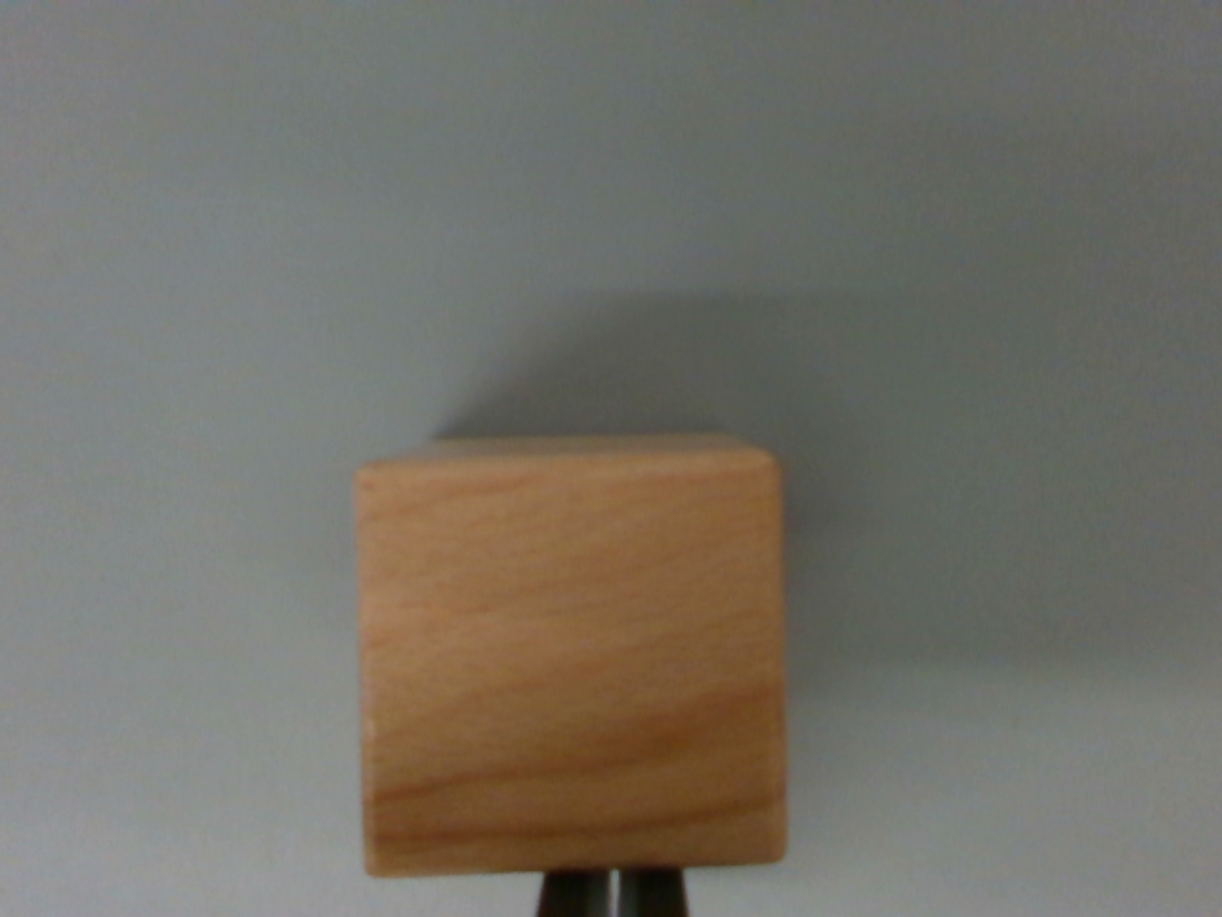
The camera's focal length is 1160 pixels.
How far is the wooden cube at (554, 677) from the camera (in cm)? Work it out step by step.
Physical span ≈ 4.1 cm
Edge pixels: (361, 682), (785, 673)
Span in pixels = sqrt((785 - 361)^2 + (682 - 673)^2) = 424 px
Depth = focal length * physical span / span in pixels = 1160 * 4.1 / 424 = 11.2 cm
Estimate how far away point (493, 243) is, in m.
0.16
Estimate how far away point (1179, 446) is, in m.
0.16
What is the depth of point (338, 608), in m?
0.16
